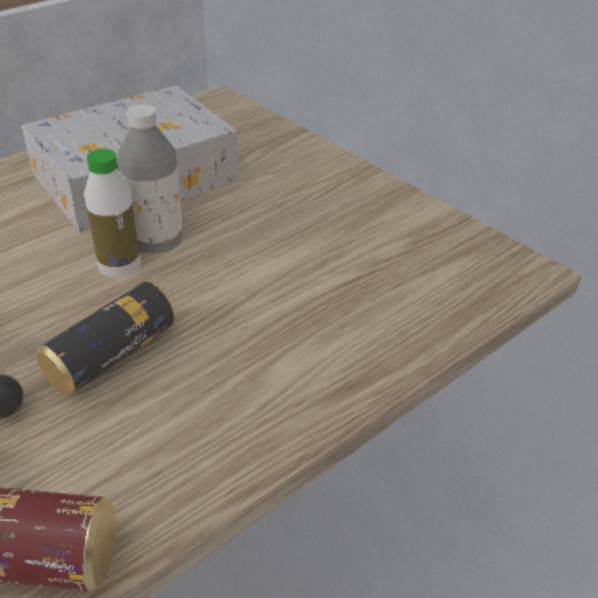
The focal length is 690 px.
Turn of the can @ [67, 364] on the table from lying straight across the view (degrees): 51°
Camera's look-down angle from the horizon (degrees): 40°
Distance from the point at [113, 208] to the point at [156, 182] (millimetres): 61 mm
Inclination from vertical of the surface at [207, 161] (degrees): 0°
